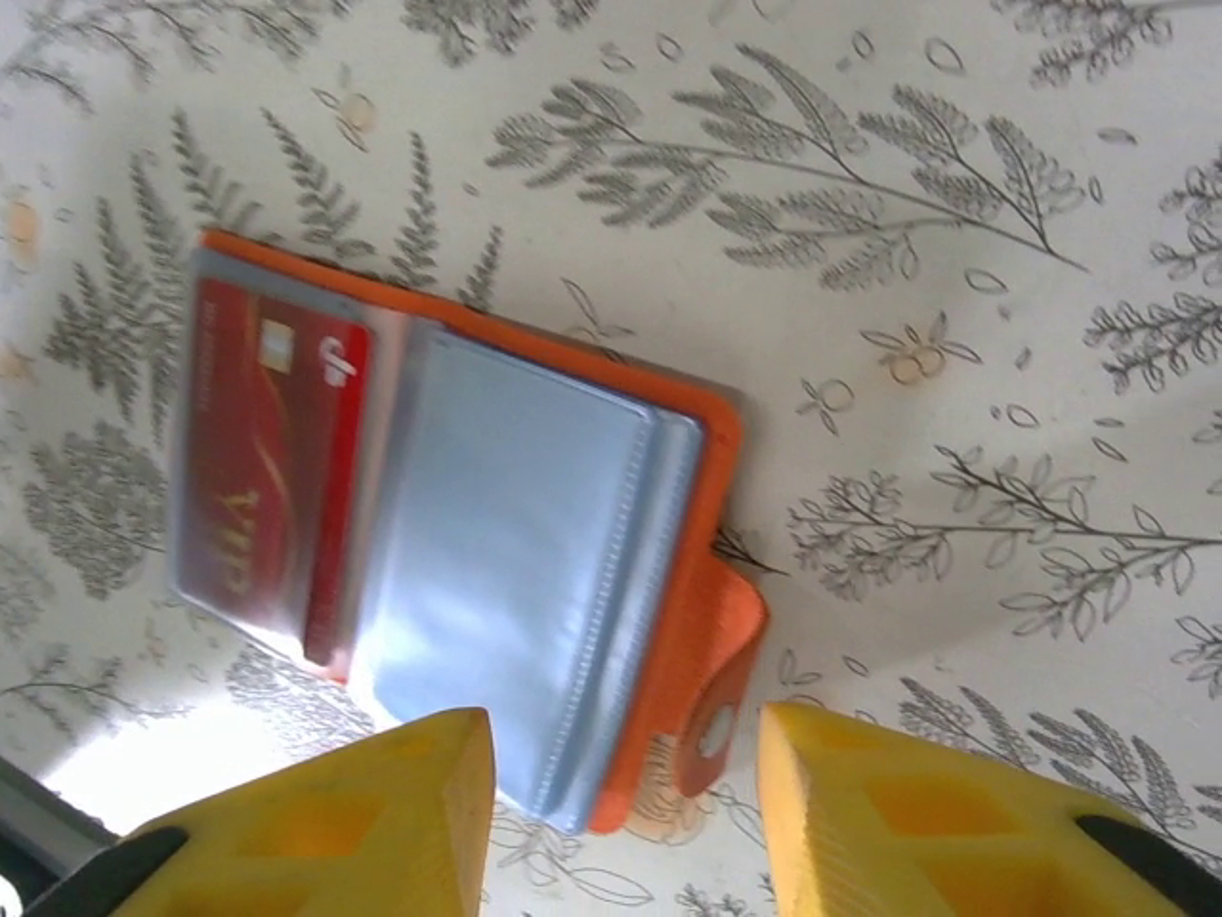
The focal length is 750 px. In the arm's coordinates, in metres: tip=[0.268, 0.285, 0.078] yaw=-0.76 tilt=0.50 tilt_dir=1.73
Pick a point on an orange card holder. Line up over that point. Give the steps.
Orange card holder: at (711, 625)
Spot straight below the gripper: (734, 608)
Error right in the image ~ -0.005 m
Error up in the image ~ -0.003 m
Image right, in the arm's axes = (cos(yaw), sin(yaw)) = (cos(-0.76), sin(-0.76)) = (0.725, -0.689)
Image up, in the arm's axes = (-sin(yaw), cos(yaw)) = (0.689, 0.725)
Move = error right * image right + error up * image up = -0.005 * (0.725, -0.689) + (-0.003) * (0.689, 0.725) = (-0.006, 0.001) m
New position = tip + move = (0.268, 0.285) + (-0.006, 0.001) = (0.262, 0.286) m
Length of the move = sqrt((-0.006)**2 + 0.001**2) = 0.006 m
Lined up before the move (within 0.02 m)? 0.006 < 0.02, so yes
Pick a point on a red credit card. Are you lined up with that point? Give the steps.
Red credit card: at (277, 367)
Spot straight below the gripper: (734, 608)
Error right in the image ~ -0.106 m
Error up in the image ~ 0.047 m
Image right, in the arm's axes = (cos(yaw), sin(yaw)) = (cos(-0.76), sin(-0.76)) = (0.725, -0.689)
Image up, in the arm's axes = (-sin(yaw), cos(yaw)) = (0.689, 0.725)
Move = error right * image right + error up * image up = -0.106 * (0.725, -0.689) + 0.047 * (0.689, 0.725) = (-0.044, 0.107) m
New position = tip + move = (0.268, 0.285) + (-0.044, 0.107) = (0.224, 0.392) m
Length of the move = sqrt((-0.044)**2 + 0.107**2) = 0.116 m
Lined up (within 0.02 m)? 0.116 >= 0.02, so no
